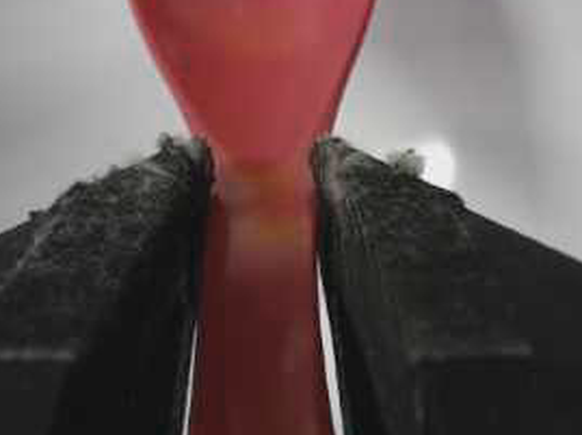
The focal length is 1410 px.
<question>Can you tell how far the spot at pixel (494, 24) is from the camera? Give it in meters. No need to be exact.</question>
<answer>about 0.24 meters</answer>
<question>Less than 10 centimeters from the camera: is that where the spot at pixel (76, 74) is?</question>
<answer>no</answer>
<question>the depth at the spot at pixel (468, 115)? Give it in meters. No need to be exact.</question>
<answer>about 0.25 meters</answer>
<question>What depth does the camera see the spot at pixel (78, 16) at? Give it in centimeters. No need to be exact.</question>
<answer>about 25 centimeters</answer>
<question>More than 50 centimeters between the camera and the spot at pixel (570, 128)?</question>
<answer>no</answer>
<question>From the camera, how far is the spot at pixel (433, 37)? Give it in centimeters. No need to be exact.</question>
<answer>about 25 centimeters</answer>
